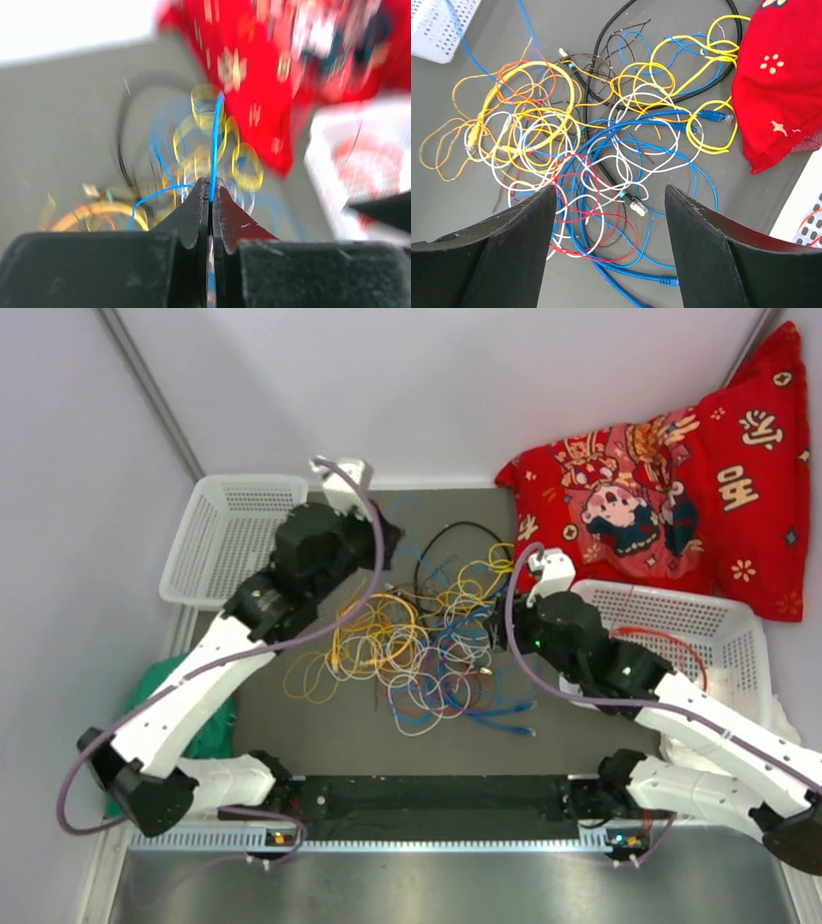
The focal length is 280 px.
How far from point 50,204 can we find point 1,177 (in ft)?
0.280

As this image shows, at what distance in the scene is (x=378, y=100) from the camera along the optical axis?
67.1 cm

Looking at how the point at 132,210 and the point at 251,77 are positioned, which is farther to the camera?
the point at 251,77

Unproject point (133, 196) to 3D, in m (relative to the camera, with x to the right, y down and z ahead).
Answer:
(-0.120, 0.070, 0.469)

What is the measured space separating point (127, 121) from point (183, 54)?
0.715 ft

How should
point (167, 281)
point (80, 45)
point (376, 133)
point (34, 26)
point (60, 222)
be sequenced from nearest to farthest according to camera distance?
point (167, 281) → point (60, 222) → point (34, 26) → point (80, 45) → point (376, 133)

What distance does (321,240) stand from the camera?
1.31 inches

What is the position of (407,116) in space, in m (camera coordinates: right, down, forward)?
(0.441, -0.082, 0.592)

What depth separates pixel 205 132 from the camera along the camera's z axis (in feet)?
1.827

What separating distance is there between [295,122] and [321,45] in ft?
0.547

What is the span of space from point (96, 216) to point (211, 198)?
14.94 inches

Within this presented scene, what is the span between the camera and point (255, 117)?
529 millimetres

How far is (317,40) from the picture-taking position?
528 mm

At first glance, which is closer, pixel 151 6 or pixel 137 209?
pixel 137 209

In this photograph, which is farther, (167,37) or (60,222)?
(167,37)

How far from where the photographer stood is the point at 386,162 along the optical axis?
630mm

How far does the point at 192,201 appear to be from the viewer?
10.9 centimetres

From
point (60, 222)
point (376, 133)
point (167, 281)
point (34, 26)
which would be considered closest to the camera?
point (167, 281)

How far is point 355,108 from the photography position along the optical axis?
65.9 cm

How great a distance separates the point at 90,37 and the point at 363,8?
0.552 meters

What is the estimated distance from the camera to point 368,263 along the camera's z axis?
31mm

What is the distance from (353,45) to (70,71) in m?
0.582

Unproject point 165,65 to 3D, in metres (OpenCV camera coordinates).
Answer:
(-0.087, -0.194, 0.604)
